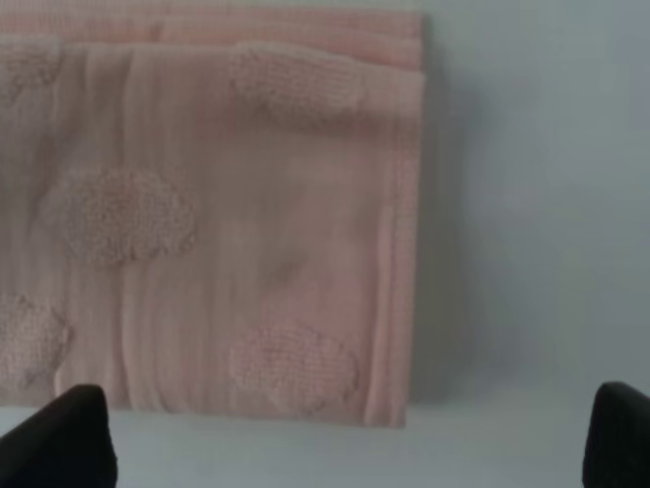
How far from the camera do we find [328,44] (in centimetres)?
19.4

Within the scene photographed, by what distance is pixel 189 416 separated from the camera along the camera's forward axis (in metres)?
0.209

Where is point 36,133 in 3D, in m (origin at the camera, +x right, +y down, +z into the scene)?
(-0.085, -0.033, 0.183)

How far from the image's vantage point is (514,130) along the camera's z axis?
0.648ft

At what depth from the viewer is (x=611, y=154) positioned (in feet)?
0.651

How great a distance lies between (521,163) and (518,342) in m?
0.058

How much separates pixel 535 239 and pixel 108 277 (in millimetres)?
135

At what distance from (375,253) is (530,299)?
0.187 ft

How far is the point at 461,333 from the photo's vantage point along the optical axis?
0.672 ft

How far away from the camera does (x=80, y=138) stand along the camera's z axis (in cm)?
18.3

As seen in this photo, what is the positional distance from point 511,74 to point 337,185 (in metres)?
0.066

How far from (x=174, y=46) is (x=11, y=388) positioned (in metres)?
0.116

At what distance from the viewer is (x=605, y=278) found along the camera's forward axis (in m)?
0.203

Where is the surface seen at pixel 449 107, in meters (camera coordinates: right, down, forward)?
(0.039, -0.044, 0.197)

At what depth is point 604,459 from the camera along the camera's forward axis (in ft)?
0.331

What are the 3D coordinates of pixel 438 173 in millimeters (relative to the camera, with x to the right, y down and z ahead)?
(36, -23, 199)

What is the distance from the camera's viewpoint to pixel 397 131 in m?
0.181

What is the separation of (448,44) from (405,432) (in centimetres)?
12.6
